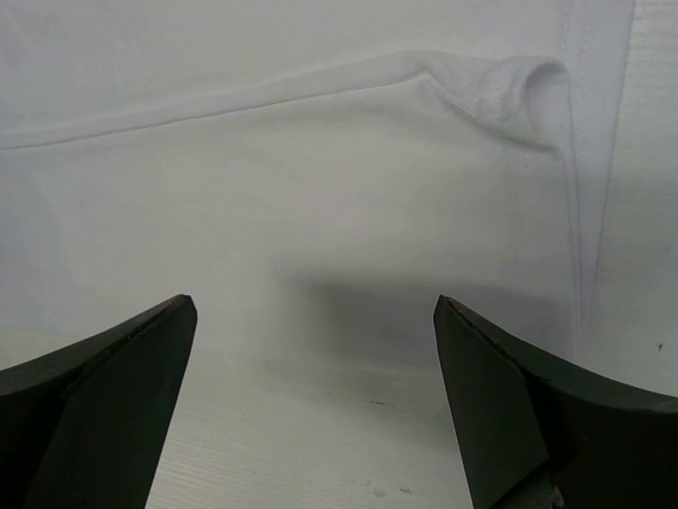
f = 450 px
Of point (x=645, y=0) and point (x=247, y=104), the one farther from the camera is point (x=247, y=104).
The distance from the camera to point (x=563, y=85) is 16.1 centimetres.
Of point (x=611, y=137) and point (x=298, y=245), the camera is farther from point (x=298, y=245).
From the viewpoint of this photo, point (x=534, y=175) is 17.2 centimetres away.
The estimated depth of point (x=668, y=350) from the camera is 17.4 centimetres.
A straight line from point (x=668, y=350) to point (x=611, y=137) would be 8.6 centimetres long.
